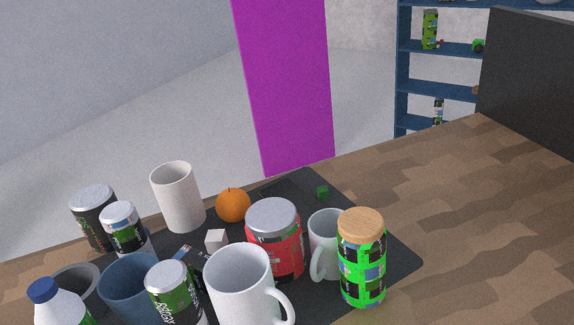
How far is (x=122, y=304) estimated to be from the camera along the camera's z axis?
1.674 ft

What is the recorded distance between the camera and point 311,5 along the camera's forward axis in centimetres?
187.9

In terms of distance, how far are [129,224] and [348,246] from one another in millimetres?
333

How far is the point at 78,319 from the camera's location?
49.2cm

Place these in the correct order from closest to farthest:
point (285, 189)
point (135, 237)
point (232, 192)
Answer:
point (135, 237), point (232, 192), point (285, 189)

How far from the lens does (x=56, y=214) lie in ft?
7.413

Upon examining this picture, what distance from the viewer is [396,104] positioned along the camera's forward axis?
2092mm

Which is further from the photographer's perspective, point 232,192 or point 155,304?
point 232,192

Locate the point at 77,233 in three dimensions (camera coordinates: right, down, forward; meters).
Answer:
(-1.103, 0.373, 2.096)

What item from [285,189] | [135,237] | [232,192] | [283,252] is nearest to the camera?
[283,252]

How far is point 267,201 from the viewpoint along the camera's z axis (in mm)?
607

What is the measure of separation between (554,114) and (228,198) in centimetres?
65.0

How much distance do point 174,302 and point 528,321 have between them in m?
0.453

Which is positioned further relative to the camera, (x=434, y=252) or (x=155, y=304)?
(x=434, y=252)

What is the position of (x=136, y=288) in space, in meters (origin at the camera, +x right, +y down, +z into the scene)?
(-0.226, 0.189, 0.596)

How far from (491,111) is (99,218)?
2.802 feet

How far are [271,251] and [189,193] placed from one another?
220mm

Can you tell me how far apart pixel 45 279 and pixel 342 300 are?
0.389 m

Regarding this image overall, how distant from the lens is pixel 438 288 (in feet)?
1.889

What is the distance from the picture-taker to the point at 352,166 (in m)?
0.853

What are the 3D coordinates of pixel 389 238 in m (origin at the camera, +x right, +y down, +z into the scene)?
(0.172, 0.128, 0.668)

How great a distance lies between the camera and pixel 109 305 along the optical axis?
519mm
